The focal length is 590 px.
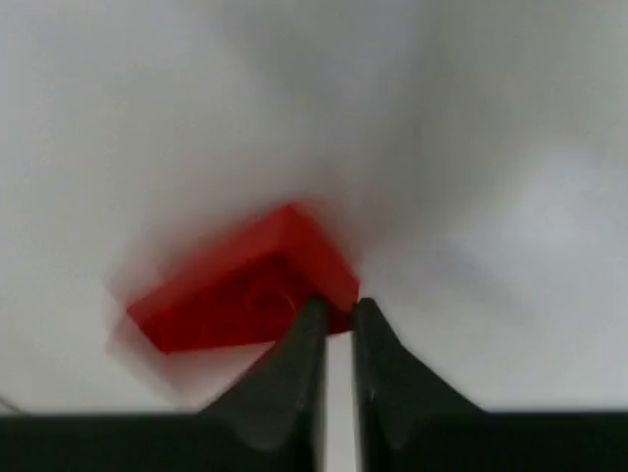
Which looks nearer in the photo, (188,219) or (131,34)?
(131,34)

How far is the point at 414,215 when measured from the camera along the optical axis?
0.483ft

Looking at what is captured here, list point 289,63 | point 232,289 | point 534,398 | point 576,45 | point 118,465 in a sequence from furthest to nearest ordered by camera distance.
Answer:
1. point 534,398
2. point 232,289
3. point 289,63
4. point 576,45
5. point 118,465

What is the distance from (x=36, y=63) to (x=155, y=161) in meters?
0.04

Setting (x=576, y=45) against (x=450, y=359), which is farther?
(x=450, y=359)

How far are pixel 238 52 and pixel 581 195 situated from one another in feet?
0.28

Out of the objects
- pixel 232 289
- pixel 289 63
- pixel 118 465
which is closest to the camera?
pixel 118 465

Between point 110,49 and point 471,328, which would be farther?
point 471,328

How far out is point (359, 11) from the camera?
120mm

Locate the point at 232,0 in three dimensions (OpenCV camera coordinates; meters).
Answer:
(-0.018, -0.051, 0.127)

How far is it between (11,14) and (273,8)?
0.07 m

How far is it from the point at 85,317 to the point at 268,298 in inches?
3.85

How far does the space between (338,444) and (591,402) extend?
9.0 cm

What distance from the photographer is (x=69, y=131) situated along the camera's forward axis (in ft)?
0.54

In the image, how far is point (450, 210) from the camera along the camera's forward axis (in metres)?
0.14

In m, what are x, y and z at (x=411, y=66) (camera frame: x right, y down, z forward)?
(0.021, -0.036, 0.124)

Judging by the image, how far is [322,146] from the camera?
143mm

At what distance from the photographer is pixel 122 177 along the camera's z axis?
0.555 feet

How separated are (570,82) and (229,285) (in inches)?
3.68

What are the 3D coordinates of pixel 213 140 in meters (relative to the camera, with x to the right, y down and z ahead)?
(-0.026, -0.024, 0.151)

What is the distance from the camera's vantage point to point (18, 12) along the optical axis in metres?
0.14

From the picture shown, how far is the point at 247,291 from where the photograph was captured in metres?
0.15

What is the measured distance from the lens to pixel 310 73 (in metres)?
0.13
